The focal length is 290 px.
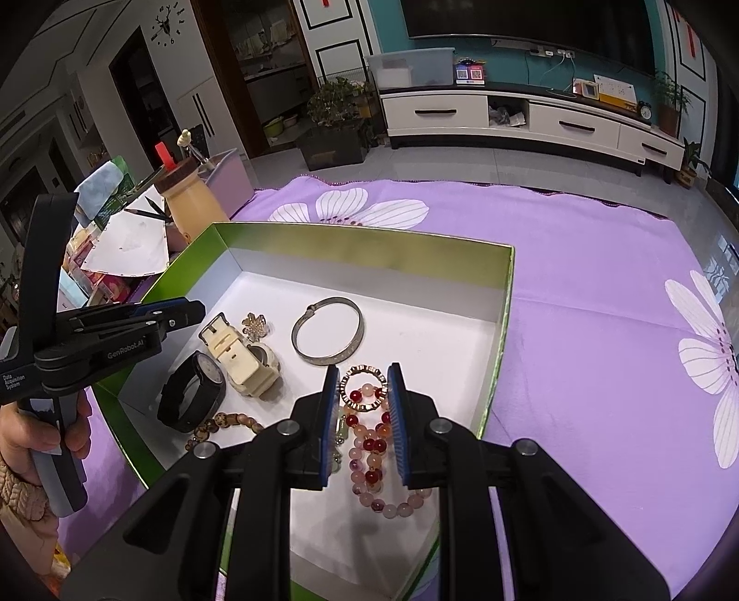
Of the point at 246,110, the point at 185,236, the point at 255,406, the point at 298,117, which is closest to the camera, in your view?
the point at 255,406

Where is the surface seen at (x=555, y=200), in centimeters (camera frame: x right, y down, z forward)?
(23.6, -12.5, 28.0)

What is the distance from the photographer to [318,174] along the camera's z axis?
1.58 m

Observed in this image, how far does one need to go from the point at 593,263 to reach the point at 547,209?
0.10 m

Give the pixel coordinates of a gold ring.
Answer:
(363, 388)

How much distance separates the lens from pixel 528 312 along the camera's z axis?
195 mm

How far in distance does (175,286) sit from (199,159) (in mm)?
250

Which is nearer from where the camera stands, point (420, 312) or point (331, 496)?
point (331, 496)

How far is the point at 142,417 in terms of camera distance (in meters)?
0.20

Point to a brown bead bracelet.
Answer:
[222, 426]

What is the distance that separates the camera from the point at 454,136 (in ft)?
4.60

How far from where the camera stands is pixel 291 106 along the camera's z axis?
2.76 metres

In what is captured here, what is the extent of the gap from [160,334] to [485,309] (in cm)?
21.8

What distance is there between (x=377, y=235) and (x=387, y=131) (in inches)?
64.28

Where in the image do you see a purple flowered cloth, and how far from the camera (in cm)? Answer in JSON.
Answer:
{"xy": [601, 300], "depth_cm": 18.2}

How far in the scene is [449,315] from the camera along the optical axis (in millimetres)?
208

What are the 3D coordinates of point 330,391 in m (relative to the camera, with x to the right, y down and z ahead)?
(-0.013, 0.033, 0.099)

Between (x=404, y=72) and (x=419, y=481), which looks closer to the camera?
(x=419, y=481)

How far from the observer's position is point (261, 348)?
20.1cm

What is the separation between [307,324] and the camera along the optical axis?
0.23 meters
